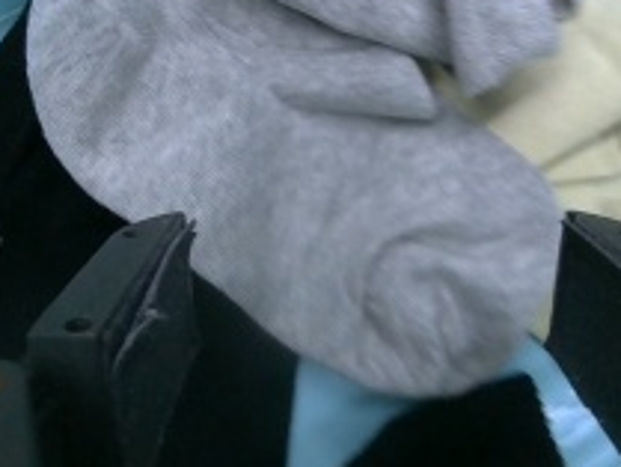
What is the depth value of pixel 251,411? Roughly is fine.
6 in
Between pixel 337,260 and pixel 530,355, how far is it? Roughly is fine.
2 in
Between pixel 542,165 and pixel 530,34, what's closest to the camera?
pixel 530,34
